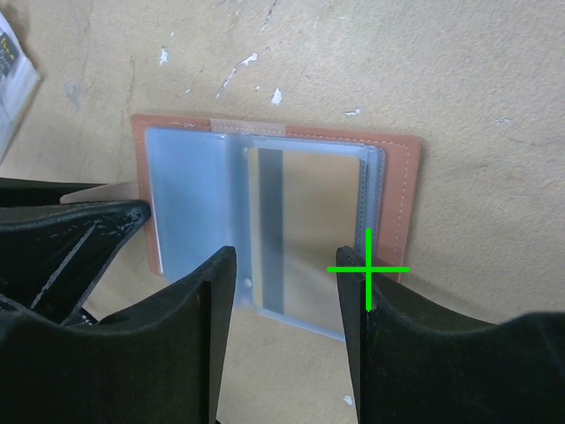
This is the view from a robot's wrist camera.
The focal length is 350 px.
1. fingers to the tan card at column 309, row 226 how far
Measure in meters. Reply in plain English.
The distance from the fingertips to the tan card at column 309, row 226 is 0.023 meters.
